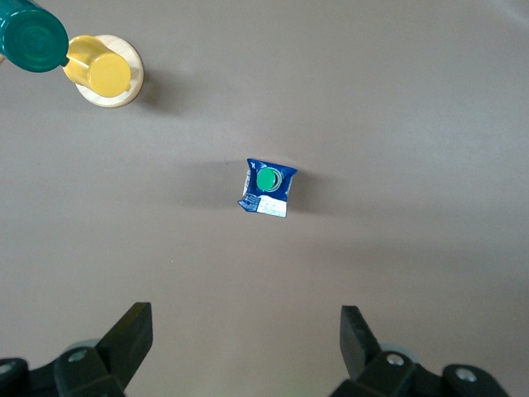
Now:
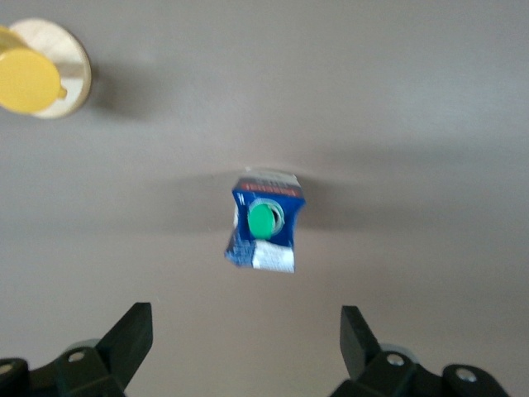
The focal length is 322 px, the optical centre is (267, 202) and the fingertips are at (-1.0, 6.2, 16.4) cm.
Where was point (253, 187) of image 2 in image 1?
[261, 159]
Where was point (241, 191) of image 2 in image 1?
[253, 160]
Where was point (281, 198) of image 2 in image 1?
[281, 167]
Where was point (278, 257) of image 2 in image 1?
[275, 207]
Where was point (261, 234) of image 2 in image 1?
[264, 188]
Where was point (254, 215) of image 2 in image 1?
[261, 175]
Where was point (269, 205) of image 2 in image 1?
[272, 170]
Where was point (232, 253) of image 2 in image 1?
[244, 202]
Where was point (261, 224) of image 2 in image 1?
[265, 181]
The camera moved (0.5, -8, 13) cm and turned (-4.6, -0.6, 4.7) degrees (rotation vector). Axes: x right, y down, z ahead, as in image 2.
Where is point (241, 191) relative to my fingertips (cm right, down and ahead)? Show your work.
In image 1: (253, 160)
Lens distortion: small
Corrected for the turn = (253, 160) rotated by (4.6, 0.6, -4.7) degrees = (252, 135)
Parallax in y = 135 - 191 = -56 px
Pixels from centre = 135 - 202 = -67 px
Depth = (focal length × move down - pixels from centre × move ahead) / parallax = (322 × (-8) - (-67) × 13) / (-56) = (-2576 - (-871)) / (-56) = -1705 / (-56) = 30.4 cm
Right of the camera = (x - centre x) × depth / focal length = (241 - 267) × 30.4 / 322 = -2.5 cm
Down from the camera = (y - centre y) × depth / focal length = (191 - 202) × 30.4 / 322 = -1.0 cm
From the fingertips = (right, down, depth) - fingertips = (-2.5, -1.0, 30.4) - (-1.0, 6.2, 16.4) = (-1.5, -7.2, 14.0) cm
Is that point where the fingertips would close? no
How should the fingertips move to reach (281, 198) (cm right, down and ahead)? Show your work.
In image 1: (281, 167)
Lens distortion: small
Corrected for the turn = (281, 167) rotated by (4.6, 0.6, -4.7) degrees = (281, 139)
Parallax in y = 139 - 198 = -59 px
Pixels from centre = 139 - 202 = -63 px
Depth = (focal length × move down - pixels from centre × move ahead) / parallax = (322 × (-8) - (-63) × 13) / (-59) = (-2576 - (-819)) / (-59) = -1757 / (-59) = 29.8 cm
Right of the camera = (x - centre x) × depth / focal length = (281 - 267) × 29.8 / 322 = 1.3 cm
Down from the camera = (y - centre y) × depth / focal length = (198 - 202) × 29.8 / 322 = -0.4 cm
From the fingertips = (right, down, depth) - fingertips = (1.3, -0.4, 29.8) - (-1.0, 6.2, 16.4) = (2.3, -6.6, 13.4) cm
Is that point where the fingertips would close? no
